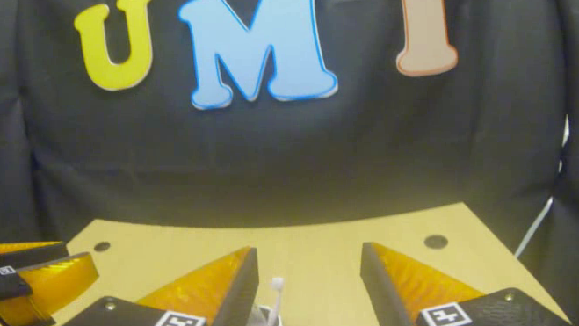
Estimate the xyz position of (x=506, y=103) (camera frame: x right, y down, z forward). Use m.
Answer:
(0.507, -0.140, 0.502)

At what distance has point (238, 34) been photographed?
0.551 m

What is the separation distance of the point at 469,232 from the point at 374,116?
38.6 cm

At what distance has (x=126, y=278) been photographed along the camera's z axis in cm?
53.8

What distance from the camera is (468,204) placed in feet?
2.130

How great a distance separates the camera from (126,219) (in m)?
0.849

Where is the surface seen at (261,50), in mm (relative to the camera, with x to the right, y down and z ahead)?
(-63, -272, 559)

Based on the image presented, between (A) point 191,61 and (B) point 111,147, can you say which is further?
(B) point 111,147

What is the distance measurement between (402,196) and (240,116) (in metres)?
0.456

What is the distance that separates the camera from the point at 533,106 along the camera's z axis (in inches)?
19.03

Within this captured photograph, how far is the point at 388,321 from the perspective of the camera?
3.66 inches

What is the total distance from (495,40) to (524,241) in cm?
65.9

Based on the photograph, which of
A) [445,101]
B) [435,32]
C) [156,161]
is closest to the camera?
[435,32]

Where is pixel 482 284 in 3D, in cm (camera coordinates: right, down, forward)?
(35.2, 27.6, 39.3)

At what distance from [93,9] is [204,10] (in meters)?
0.412

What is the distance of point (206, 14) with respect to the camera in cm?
54.1

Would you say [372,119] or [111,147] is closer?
[372,119]

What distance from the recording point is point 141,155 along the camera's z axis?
72.8 centimetres

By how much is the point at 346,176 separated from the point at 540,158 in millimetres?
541

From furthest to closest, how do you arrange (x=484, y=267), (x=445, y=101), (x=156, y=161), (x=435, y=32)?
(x=156, y=161) > (x=445, y=101) > (x=435, y=32) > (x=484, y=267)

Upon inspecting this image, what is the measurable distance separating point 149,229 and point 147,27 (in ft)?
2.093

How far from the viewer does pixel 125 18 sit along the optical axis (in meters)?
0.583

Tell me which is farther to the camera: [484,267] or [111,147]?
[111,147]
